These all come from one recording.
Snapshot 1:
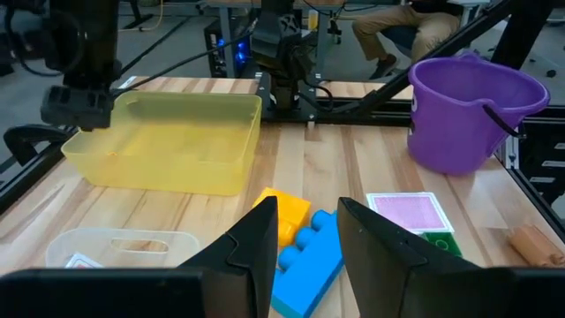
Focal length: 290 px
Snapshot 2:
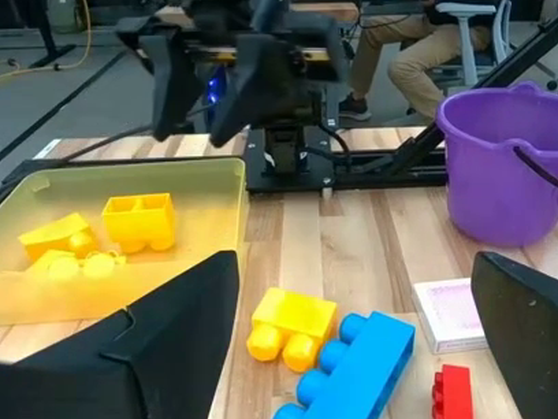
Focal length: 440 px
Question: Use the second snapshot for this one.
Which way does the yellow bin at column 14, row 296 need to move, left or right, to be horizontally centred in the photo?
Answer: right

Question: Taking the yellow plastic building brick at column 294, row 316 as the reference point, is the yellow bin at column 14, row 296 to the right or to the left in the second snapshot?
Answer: left

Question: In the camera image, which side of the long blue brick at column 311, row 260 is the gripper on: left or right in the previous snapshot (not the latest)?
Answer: left

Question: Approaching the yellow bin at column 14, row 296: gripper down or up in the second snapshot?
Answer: down

